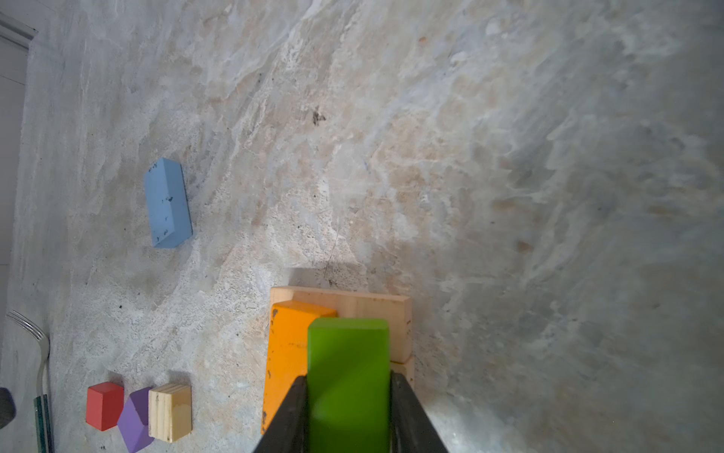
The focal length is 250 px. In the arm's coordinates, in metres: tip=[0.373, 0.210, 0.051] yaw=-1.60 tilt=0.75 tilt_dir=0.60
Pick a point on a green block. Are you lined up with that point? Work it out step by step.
Green block: pixel (348, 345)
Spot straight below the gripper: (345, 389)
Error right in the picture ≈ 0.005 m
Error up in the picture ≈ 0.016 m
Picture right, in the arm's axes = (cos(yaw), sin(yaw)) = (cos(-1.60), sin(-1.60)) = (-0.029, -1.000)
Picture up, in the arm's axes = (-sin(yaw), cos(yaw)) = (1.000, -0.029)
Move = error right × picture right + error up × picture up = 0.005 × (-0.029, -1.000) + 0.016 × (1.000, -0.029) = (0.016, -0.005) m
New position = tip + move = (0.373, 0.210) + (0.016, -0.005) = (0.389, 0.205) m
Length of the move = √(0.016² + (-0.005)²) = 0.017 m
Lined up (within 0.02 m)? 0.017 < 0.02, so yes
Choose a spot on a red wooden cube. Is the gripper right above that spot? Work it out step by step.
Red wooden cube: pixel (104, 403)
Spot straight below the gripper: (345, 389)
Error right in the picture ≈ -0.247 m
Error up in the picture ≈ -0.062 m
Picture right, in the arm's axes = (cos(yaw), sin(yaw)) = (cos(-1.60), sin(-1.60)) = (-0.029, -1.000)
Picture up, in the arm's axes = (-sin(yaw), cos(yaw)) = (1.000, -0.029)
Move = error right × picture right + error up × picture up = -0.247 × (-0.029, -1.000) + (-0.062) × (1.000, -0.029) = (-0.055, 0.249) m
New position = tip + move = (0.373, 0.210) + (-0.055, 0.249) = (0.318, 0.459) m
Length of the move = √((-0.055)² + 0.249²) = 0.255 m
Lined up (within 0.02 m)? 0.255 ≥ 0.02, so no
